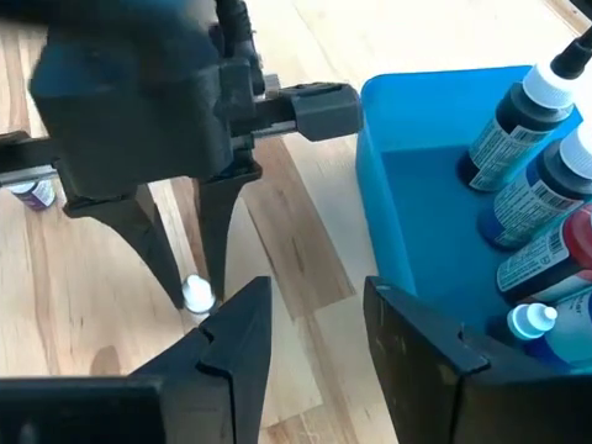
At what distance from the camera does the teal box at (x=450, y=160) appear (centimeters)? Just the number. 29.9
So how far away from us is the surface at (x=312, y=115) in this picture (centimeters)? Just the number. 17.1
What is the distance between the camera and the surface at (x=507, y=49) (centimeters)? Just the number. 35.4
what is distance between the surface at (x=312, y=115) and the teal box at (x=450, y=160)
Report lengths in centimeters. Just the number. 16.6
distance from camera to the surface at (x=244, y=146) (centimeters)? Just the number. 17.8
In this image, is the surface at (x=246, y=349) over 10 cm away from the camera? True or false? false
